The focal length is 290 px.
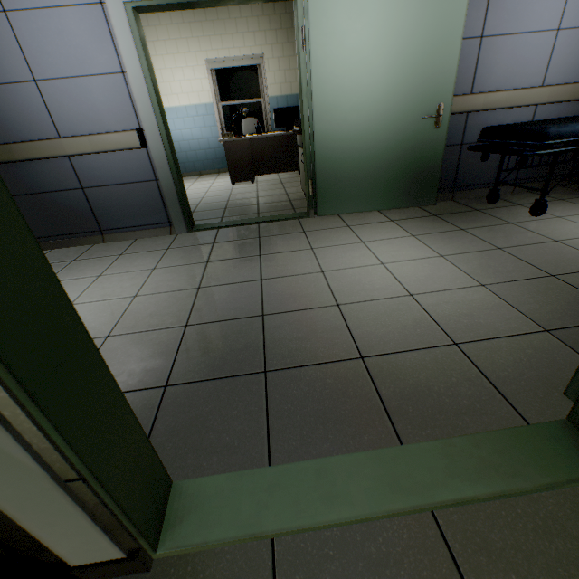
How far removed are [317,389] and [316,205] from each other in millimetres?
2666

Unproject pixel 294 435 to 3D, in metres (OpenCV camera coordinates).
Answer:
(0.02, 0.59, 1.16)

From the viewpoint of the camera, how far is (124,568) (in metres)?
0.82

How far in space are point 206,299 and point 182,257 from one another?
98 centimetres

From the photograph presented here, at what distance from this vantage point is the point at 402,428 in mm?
1146

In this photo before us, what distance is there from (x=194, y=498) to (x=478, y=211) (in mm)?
3718

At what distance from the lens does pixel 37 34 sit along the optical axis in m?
2.58

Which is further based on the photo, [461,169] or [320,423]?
[461,169]

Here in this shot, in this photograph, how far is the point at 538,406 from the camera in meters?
1.17

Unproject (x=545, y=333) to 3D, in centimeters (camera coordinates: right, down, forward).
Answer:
(135, 23, 152)

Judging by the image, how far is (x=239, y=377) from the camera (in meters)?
1.45

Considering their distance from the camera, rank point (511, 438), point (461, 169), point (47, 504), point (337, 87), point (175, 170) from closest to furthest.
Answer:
point (47, 504), point (511, 438), point (337, 87), point (175, 170), point (461, 169)

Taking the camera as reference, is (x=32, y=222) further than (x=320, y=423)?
Yes

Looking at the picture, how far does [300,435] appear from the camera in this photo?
116 cm

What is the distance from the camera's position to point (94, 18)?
2564 millimetres

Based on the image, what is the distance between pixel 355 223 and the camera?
331 centimetres

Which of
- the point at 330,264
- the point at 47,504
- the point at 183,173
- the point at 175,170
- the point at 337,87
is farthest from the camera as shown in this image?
the point at 183,173

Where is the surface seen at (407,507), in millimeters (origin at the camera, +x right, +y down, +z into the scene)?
(365, 673, 896)

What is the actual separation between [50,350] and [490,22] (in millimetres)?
4366

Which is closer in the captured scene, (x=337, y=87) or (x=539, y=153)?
(x=539, y=153)

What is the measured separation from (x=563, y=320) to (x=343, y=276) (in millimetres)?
1302

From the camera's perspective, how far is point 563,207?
3.12 metres

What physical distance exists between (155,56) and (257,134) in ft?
11.1
